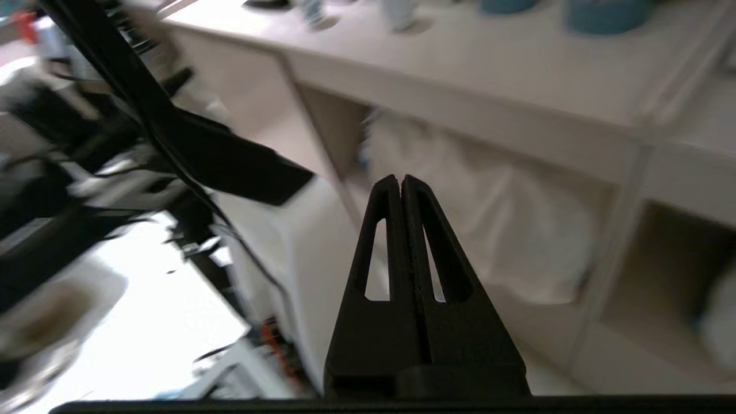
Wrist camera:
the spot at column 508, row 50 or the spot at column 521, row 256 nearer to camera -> The nearer one is the spot at column 508, row 50.
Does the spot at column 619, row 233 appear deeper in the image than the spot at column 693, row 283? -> no
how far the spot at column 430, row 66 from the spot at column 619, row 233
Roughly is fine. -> 0.41 m
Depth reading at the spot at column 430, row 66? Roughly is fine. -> Estimated at 0.68 m.
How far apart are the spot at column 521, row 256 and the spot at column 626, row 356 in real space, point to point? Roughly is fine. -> approx 0.28 m
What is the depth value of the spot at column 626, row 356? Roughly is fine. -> Looks like 0.75 m.
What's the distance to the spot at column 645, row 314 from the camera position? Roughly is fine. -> Approximately 0.75 m.
